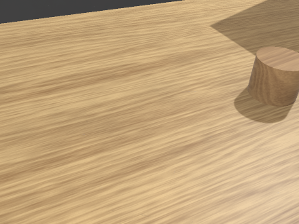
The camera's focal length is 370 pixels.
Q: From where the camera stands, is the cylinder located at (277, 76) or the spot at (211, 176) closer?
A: The spot at (211, 176)
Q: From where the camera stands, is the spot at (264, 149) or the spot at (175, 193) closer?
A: The spot at (175, 193)
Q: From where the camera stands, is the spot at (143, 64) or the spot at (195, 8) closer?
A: The spot at (143, 64)
